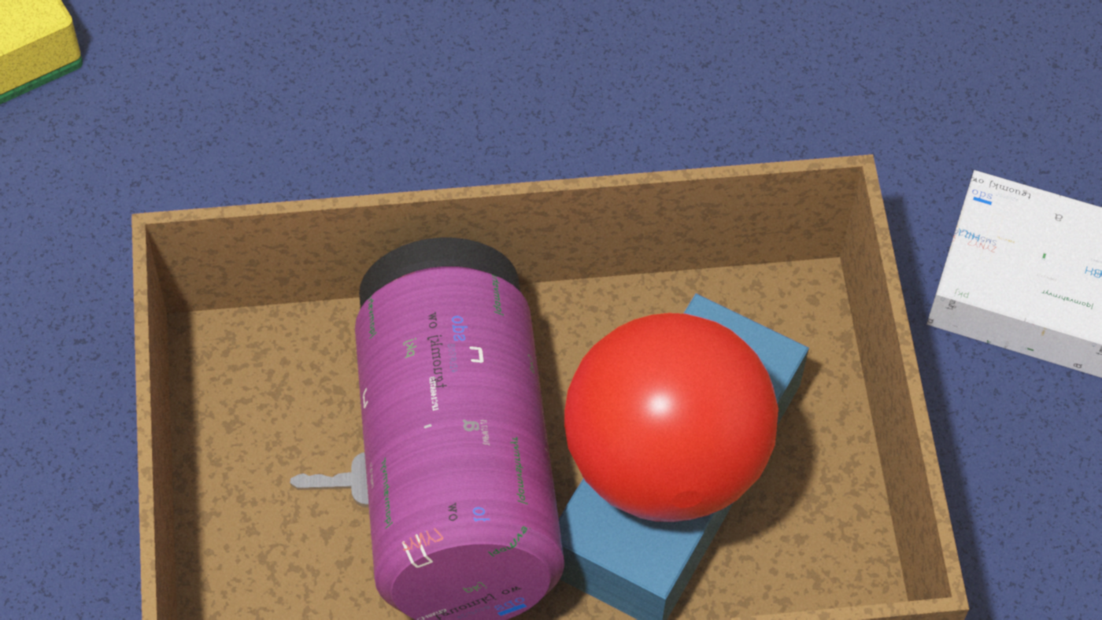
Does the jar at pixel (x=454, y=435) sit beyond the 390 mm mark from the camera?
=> Yes
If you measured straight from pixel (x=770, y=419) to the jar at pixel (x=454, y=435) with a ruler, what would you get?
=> 118 mm
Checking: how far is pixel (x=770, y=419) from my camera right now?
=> 878 mm
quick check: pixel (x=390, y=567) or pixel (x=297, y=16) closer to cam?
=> Pixel (x=390, y=567)
